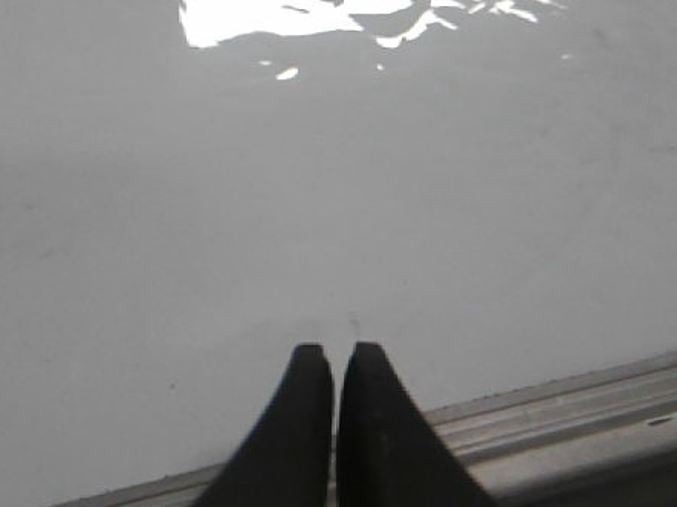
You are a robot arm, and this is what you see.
the point at (x=604, y=353) observed depth (cm)	16.2
the point at (x=355, y=60) distance from lens (cm)	16.2
3D distance between the point at (x=263, y=249) and the point at (x=355, y=60) (cm)	4.6
sensor-to-point at (x=263, y=249) distance (cm)	15.5
direct distance the point at (x=616, y=355)–the point at (x=648, y=353) (cm)	0.7
estimated depth of the point at (x=265, y=168) (cm)	15.7
measured depth of the point at (x=648, y=353) (cm)	16.3
Euclidean the point at (x=604, y=353)–the point at (x=17, y=480) (cm)	11.8
